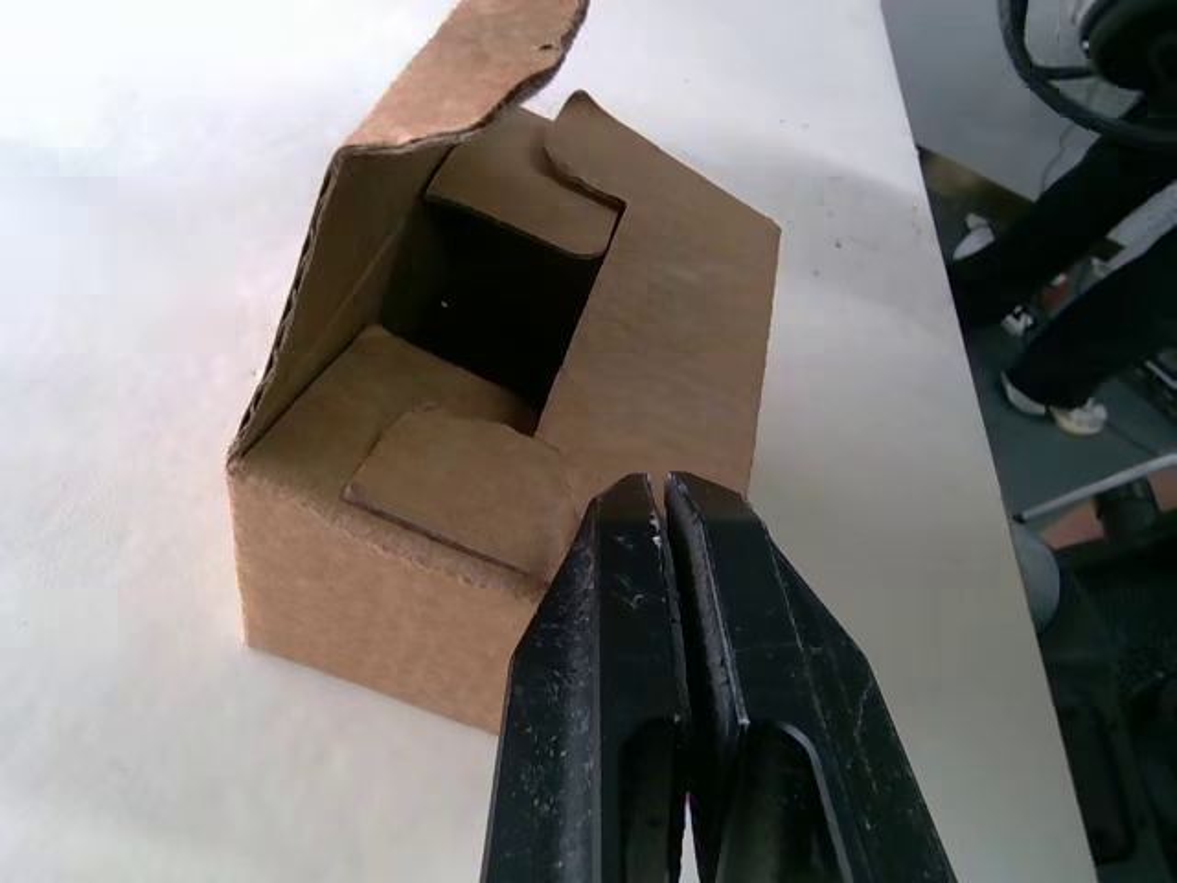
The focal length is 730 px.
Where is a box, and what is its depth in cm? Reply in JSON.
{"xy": [381, 482], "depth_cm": 9.3}
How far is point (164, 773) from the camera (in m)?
0.11
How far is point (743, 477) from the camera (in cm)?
11.4
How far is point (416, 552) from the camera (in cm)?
9.1
